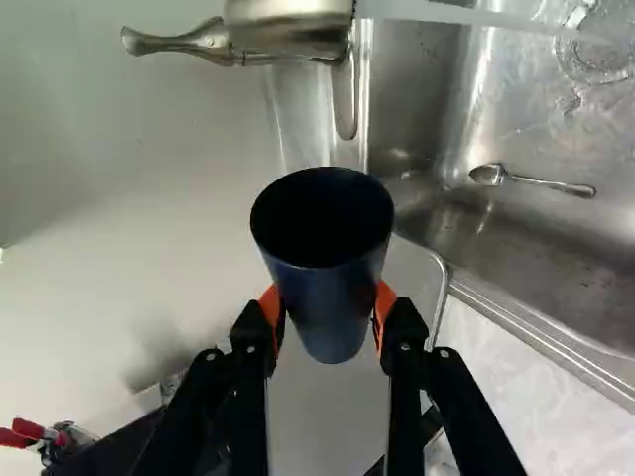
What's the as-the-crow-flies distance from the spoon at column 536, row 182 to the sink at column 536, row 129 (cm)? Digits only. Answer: 8.2
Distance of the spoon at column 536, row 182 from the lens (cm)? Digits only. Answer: 38.0
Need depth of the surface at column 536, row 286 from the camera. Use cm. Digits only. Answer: 28.2
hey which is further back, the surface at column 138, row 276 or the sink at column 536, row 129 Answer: surface at column 138, row 276
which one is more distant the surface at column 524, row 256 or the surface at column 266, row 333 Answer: surface at column 524, row 256
